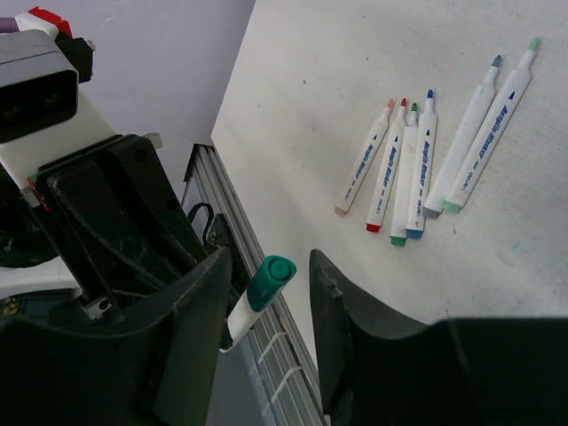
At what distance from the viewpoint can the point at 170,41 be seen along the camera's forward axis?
0.608 m

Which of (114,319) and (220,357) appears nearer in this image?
(114,319)

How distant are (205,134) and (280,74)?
0.315m

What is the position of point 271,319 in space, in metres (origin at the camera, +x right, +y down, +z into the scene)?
(-0.017, 0.128, 0.442)

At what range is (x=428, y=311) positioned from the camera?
0.251m

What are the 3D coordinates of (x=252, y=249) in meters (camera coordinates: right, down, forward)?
(-0.046, 0.046, 0.504)

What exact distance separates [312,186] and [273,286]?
27.2 cm

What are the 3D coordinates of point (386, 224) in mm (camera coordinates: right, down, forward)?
(86, 6, 292)

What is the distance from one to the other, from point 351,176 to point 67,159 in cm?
22.4

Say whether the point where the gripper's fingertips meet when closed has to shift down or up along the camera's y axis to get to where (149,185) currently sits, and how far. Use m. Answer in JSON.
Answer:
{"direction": "up", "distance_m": 0.034}

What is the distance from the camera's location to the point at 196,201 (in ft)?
2.420

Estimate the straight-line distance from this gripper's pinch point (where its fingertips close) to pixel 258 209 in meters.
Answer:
0.346

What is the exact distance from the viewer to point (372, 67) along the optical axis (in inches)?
12.71

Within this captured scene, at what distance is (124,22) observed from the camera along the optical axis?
1.856 feet

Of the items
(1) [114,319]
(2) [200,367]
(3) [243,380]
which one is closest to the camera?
(1) [114,319]

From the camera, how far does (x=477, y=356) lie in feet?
0.106

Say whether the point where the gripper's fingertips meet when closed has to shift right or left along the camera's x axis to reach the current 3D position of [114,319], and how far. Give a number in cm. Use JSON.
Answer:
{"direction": "left", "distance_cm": 3.1}

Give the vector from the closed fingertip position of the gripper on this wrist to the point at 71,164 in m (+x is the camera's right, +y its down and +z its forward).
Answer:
(-0.103, -0.044, 0.027)

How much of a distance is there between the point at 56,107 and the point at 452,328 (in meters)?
0.201

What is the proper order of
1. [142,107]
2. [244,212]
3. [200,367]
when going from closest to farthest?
[200,367]
[244,212]
[142,107]

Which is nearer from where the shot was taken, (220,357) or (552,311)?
(552,311)

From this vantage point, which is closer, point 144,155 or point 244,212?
point 144,155

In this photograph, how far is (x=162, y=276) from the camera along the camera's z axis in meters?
0.184

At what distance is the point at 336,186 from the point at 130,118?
1.626ft

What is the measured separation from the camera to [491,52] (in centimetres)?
22.8

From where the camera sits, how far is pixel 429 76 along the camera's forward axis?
0.268m

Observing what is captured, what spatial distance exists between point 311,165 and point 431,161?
6.19 inches
